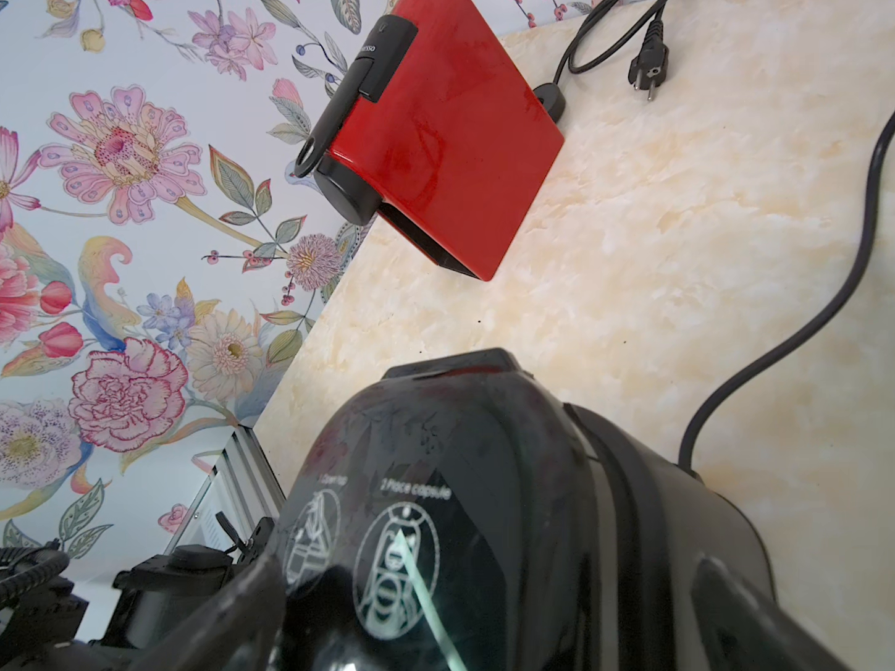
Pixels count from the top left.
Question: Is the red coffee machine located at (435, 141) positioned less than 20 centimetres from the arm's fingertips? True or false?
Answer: False.

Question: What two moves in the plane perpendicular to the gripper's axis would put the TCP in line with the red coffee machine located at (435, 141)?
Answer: 5.3 centimetres left, then 7.7 centimetres up.

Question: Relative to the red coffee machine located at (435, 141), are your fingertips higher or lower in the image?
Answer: Lower.

